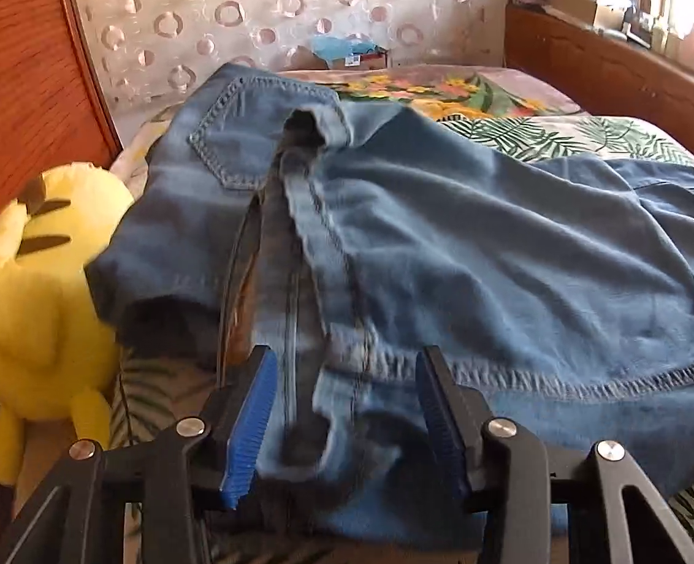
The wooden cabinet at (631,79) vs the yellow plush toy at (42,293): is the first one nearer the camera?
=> No.
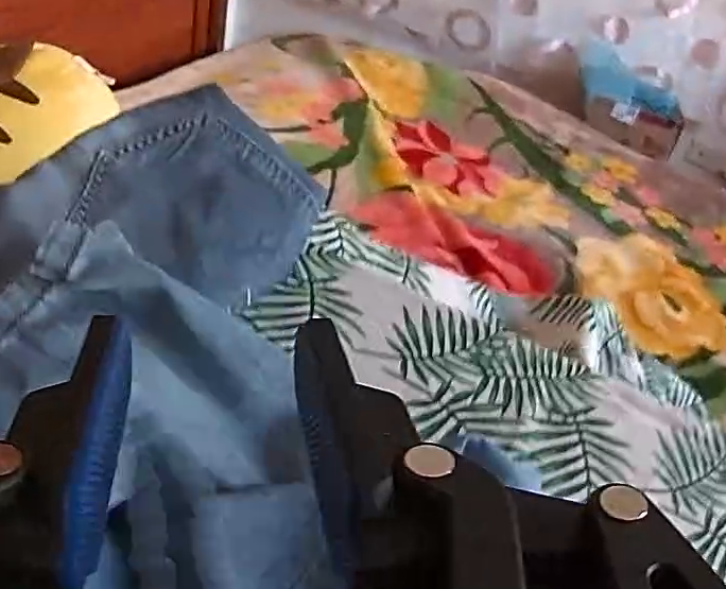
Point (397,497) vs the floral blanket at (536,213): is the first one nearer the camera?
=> Yes.
